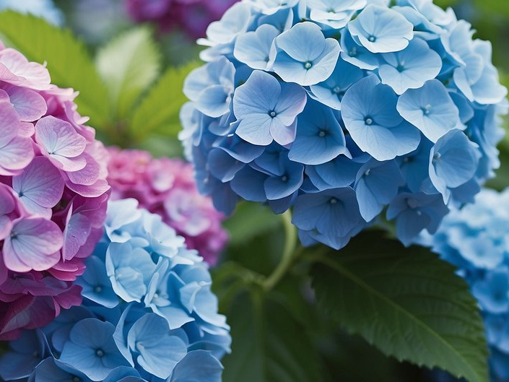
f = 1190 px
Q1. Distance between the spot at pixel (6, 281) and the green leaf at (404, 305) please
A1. 21.2 centimetres

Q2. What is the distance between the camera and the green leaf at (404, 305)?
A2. 61.4 centimetres

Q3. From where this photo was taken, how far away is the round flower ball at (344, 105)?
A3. 55.8 centimetres

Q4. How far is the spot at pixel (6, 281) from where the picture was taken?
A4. 52.8 centimetres

